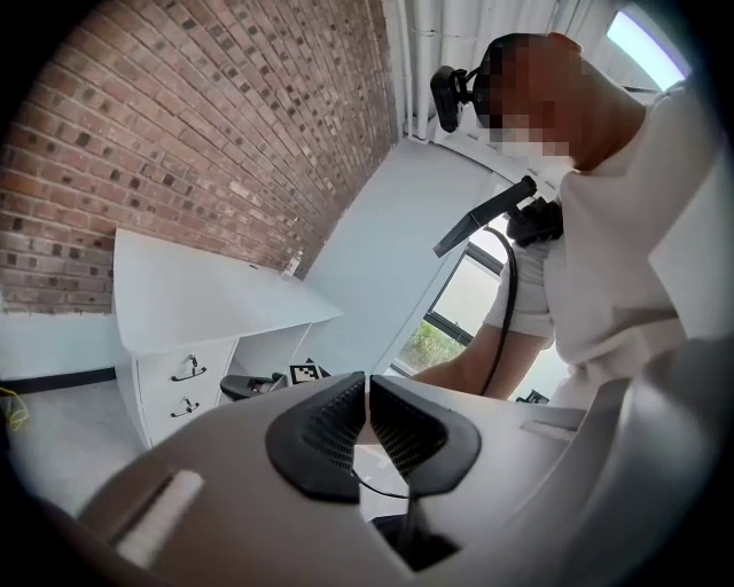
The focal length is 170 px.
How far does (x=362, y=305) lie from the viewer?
162.4 centimetres

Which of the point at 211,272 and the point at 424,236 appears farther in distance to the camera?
the point at 424,236

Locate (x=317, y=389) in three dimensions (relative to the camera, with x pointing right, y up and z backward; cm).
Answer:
(-2.7, -5.2, -8.3)

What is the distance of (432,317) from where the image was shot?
6.037 ft

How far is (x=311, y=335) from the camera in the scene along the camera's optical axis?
123.1 centimetres

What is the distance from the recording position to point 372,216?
1662 millimetres

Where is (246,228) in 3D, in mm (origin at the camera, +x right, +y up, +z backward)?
(-702, 367, -848)

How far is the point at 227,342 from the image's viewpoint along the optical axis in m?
0.447

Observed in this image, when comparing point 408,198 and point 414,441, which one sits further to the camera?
point 408,198

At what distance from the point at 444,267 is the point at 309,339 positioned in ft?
4.339

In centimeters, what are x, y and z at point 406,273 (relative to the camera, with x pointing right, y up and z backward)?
(36.3, 17.2, -157.2)

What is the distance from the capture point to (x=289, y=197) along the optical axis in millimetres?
997

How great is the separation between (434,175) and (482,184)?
21.09 inches

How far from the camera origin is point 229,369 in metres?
1.013

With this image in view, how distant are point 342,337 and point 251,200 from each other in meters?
1.339

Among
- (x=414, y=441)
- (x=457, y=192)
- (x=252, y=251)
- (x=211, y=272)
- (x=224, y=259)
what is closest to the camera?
(x=414, y=441)

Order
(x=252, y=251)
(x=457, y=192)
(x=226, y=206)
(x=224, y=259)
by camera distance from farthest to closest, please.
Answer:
(x=457, y=192) → (x=252, y=251) → (x=224, y=259) → (x=226, y=206)

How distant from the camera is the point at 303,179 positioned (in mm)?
998

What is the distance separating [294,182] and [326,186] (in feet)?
1.109

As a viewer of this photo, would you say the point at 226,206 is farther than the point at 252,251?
No

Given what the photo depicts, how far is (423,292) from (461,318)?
0.731 m

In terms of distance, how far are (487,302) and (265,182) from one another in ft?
7.765

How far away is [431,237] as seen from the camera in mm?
1548
